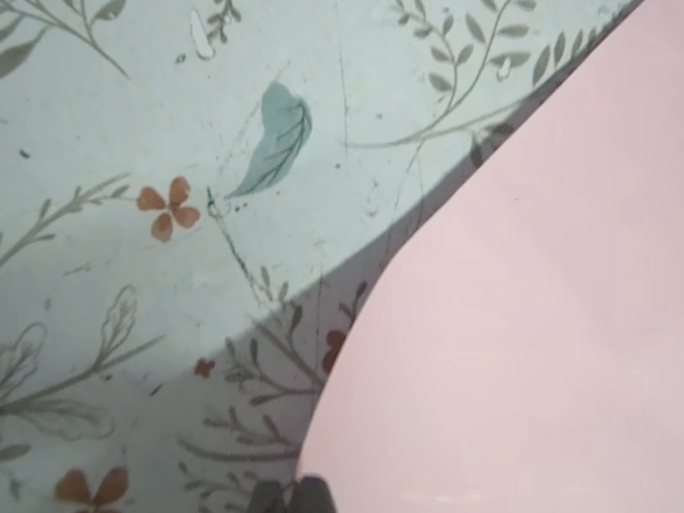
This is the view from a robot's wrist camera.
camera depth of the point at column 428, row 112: 14.4 cm
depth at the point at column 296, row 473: 12.5 cm
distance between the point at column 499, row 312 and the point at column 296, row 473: 6.0 cm
